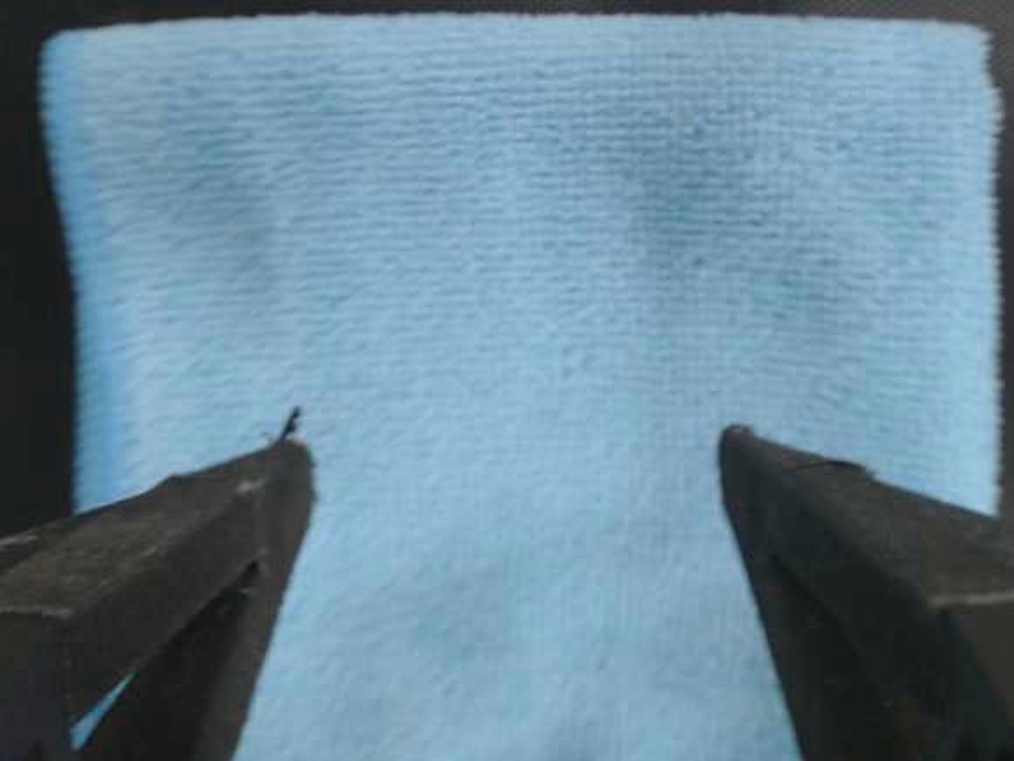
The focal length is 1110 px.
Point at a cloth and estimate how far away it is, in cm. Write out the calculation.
Position in the image: (510, 454)
Opposite edges: (80, 407), (999, 399)
Apparent size = sqrt((999 - 80)**2 + (407 - 399)**2) = 919 px
Physical size ~ 14.6 cm
Depth = focal length * physical size / apparent size = 1110 * 14.6 / 919 = 17.6 cm
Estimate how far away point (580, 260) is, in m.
0.168
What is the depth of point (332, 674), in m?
0.184
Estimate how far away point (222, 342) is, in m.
0.173
